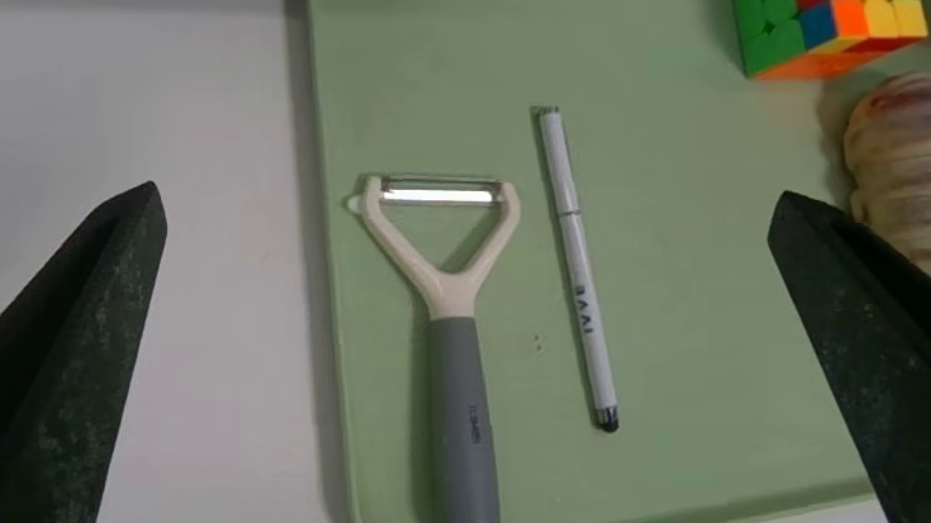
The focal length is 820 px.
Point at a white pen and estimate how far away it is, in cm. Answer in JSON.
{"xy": [569, 212], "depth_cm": 34.8}
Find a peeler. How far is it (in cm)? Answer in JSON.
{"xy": [461, 424], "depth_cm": 30.1}
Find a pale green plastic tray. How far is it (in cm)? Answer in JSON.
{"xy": [484, 19], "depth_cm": 36.0}
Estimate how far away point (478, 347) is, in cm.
31.6
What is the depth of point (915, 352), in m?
0.089
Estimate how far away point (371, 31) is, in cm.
34.2
